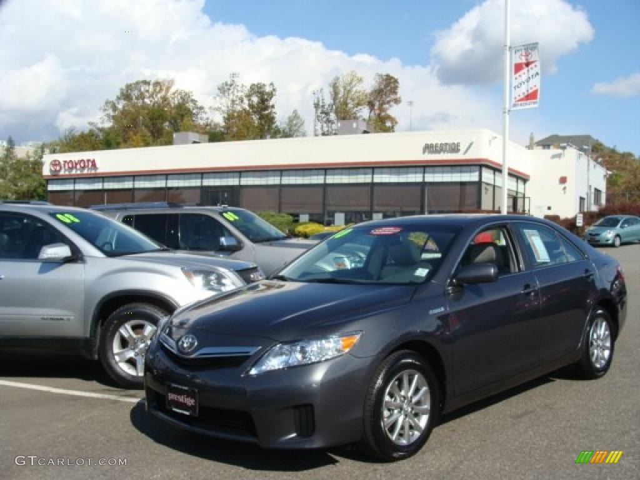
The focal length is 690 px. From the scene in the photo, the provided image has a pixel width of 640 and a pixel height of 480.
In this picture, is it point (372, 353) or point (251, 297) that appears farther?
point (251, 297)

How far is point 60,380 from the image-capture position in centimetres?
685

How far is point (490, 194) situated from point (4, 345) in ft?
98.2

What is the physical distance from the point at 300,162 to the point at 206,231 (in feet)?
88.0

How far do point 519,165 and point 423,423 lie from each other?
35.1 metres

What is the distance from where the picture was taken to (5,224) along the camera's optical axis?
7008 mm

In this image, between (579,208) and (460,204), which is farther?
(579,208)

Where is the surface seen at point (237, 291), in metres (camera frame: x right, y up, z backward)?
(-0.65, -0.40, -5.43)

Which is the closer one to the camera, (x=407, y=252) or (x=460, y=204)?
(x=407, y=252)

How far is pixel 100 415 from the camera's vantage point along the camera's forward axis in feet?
18.3

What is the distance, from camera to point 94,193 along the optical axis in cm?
4506

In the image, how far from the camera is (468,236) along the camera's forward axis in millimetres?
5402

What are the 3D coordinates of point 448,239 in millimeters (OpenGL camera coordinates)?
(995, 2, -5355)

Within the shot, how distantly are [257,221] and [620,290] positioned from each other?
5.92 meters

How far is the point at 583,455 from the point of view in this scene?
4.54m

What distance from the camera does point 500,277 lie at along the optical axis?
547 cm

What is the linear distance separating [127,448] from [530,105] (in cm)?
1804

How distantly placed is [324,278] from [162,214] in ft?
19.3

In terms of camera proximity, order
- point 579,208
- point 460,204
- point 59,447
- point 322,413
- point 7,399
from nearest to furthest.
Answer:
1. point 322,413
2. point 59,447
3. point 7,399
4. point 460,204
5. point 579,208

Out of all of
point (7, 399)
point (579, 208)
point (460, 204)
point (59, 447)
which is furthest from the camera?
point (579, 208)

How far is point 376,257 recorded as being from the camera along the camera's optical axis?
5531 mm

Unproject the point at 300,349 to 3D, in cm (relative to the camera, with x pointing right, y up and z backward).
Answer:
(-12, -66, -416)

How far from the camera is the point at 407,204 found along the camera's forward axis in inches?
1361
